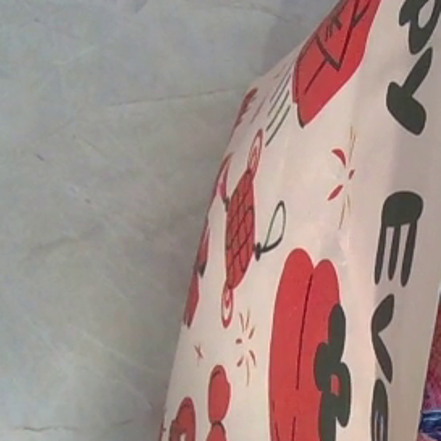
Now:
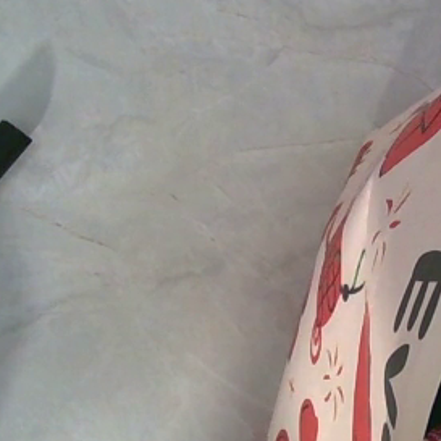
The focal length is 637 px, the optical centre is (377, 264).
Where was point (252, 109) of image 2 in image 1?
[123, 58]
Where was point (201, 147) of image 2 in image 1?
[67, 102]
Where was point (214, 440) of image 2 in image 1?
[106, 415]
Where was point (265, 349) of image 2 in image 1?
[156, 316]
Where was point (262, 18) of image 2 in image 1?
out of view
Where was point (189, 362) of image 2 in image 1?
[72, 336]
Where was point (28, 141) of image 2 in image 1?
out of view
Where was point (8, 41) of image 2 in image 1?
out of view
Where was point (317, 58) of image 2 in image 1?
[192, 3]
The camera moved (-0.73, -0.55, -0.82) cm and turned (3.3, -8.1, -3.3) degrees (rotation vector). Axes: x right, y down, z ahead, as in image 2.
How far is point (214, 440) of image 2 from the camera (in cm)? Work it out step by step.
Same point in image 1: (106, 415)
Lens distortion: small
Corrected for the turn = (106, 415) rotated by (-3.3, 8.1, 3.3) degrees = (195, 433)
Parallax in x = 195 - 214 = -19 px
Pixels from centre = 195 - 377 = -182 px
Depth = (focal length · move right - pixels from centre · move ahead) / parallax = (637 · (-0.73) - (-182) · (-0.82)) / (-19) = (-465.01 - 149.24) / (-19) = -614.25 / (-19) = 32.3 cm
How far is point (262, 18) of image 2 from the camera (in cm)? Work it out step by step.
Same point in image 1: out of view, so can't triangulate
Estimated depth ≈ 32.7 cm
